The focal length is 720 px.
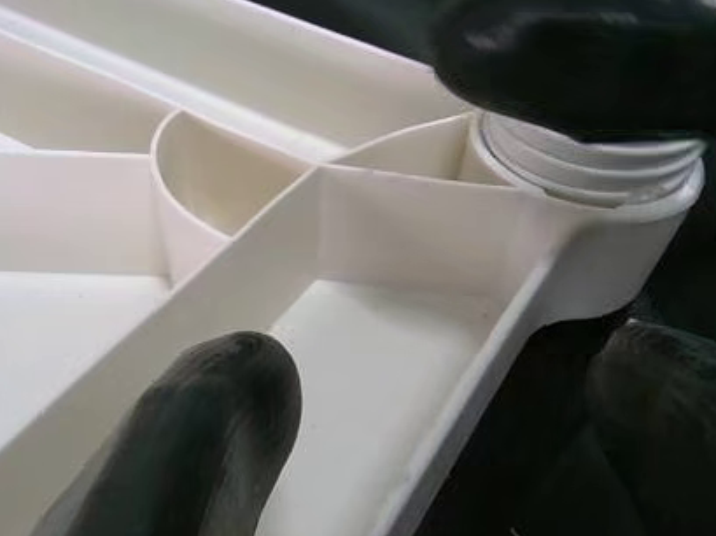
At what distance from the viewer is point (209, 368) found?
79 mm

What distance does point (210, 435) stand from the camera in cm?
6.8

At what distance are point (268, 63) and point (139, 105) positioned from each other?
35 mm

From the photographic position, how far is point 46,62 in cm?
19.1

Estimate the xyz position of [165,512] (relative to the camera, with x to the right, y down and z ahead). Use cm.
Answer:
(-1.6, 2.1, 5.9)

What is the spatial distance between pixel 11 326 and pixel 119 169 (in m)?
0.042

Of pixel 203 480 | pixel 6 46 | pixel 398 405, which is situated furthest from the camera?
pixel 6 46

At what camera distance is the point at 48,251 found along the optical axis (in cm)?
16.6

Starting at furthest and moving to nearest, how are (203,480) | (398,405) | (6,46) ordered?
(6,46)
(398,405)
(203,480)

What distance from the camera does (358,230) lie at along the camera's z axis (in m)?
0.159

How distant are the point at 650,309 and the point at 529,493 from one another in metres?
0.061

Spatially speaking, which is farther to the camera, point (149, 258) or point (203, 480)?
point (149, 258)

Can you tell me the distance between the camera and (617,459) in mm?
94

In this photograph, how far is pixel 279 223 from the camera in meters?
0.146

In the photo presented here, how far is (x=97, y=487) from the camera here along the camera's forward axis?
61 millimetres

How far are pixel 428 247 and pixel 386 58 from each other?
5.0 cm

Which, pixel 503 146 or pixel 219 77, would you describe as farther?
pixel 219 77

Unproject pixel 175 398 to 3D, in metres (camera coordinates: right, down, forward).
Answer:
(-0.018, 0.013, 0.072)

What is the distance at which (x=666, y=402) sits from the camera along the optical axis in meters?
0.076

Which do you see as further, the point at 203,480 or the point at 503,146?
the point at 503,146

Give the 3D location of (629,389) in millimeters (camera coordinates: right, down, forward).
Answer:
(34, 15, 87)

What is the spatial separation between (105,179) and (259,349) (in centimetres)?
8.3
